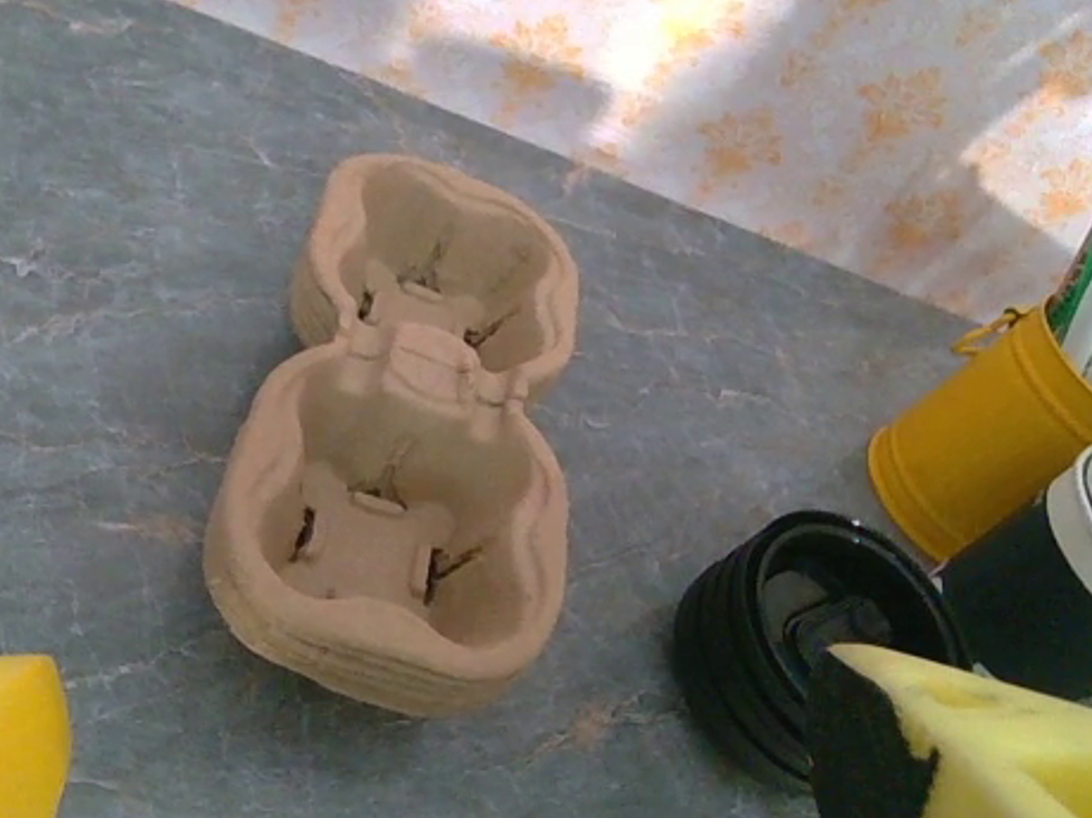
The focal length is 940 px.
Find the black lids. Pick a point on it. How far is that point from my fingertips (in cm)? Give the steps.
Where the fingertips would meet: at (431, 700), depth ≈ 9.4 cm
Black lids: at (788, 650), depth ≈ 32.5 cm
Ahead = object depth - fingertip depth = 32.5 - 9.4 = 23.1 cm
Right of the fingertips ≈ 12.8 cm
Down from the fingertips ≈ 6.9 cm
Distance = √(ahead² + right² + down²) = √(23.1² + 12.8² + 6.9²) = 27.3 cm
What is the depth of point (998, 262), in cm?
63.9
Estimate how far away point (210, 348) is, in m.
0.374
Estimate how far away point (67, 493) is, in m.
0.313
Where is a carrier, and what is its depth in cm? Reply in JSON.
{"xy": [396, 495], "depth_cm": 32.6}
